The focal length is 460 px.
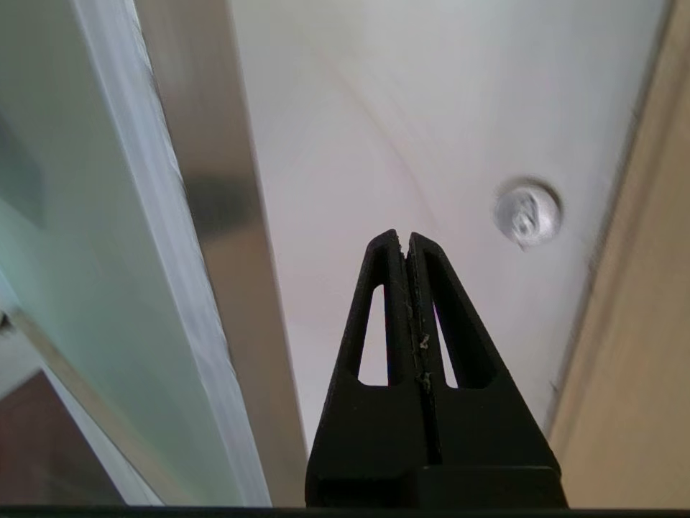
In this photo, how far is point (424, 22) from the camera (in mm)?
337

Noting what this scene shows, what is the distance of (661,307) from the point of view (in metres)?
0.34

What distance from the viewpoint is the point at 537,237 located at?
0.37 meters

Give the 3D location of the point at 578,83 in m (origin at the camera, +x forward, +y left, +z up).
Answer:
(0.307, -0.157, 0.118)

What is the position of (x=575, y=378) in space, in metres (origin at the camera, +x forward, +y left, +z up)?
(0.417, -0.211, -0.110)

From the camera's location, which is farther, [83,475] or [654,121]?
[83,475]

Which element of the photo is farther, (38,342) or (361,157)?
(38,342)

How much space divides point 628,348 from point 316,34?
0.36m

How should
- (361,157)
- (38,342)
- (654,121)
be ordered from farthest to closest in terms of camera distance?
1. (38,342)
2. (361,157)
3. (654,121)

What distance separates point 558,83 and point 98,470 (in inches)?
36.50

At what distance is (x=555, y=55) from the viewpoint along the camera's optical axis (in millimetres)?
306

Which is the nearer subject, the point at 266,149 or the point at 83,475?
the point at 266,149

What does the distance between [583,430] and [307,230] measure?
334mm

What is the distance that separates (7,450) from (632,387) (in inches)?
31.79

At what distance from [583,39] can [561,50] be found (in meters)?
0.01

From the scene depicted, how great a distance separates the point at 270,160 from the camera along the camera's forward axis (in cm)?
46.5

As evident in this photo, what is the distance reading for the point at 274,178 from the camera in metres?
0.47

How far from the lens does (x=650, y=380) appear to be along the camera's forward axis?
376 millimetres

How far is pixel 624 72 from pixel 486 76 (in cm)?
8.9

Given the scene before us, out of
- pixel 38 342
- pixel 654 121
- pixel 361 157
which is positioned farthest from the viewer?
pixel 38 342

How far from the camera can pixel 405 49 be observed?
13.91 inches

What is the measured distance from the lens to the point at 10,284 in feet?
1.96

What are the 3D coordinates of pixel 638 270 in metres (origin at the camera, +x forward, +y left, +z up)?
(0.341, -0.221, -0.008)
